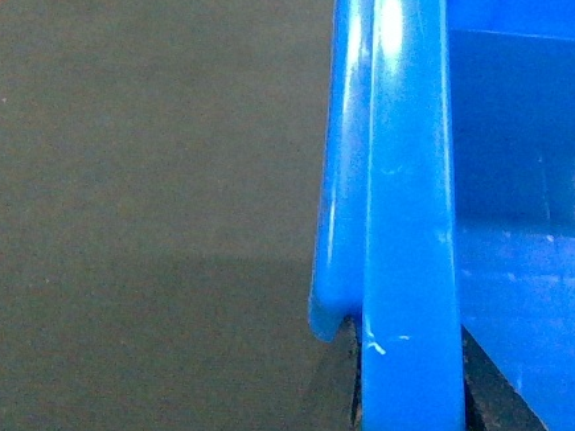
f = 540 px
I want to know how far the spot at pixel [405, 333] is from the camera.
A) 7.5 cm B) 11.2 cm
A
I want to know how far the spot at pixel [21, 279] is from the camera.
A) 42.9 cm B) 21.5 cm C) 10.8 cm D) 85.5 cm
A
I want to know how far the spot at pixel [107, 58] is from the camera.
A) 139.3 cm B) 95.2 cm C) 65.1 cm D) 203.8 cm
C
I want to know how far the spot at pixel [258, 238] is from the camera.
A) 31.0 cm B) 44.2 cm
B
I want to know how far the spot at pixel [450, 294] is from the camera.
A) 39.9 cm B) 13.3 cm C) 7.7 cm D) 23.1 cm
C
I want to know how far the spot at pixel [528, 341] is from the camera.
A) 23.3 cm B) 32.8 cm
A
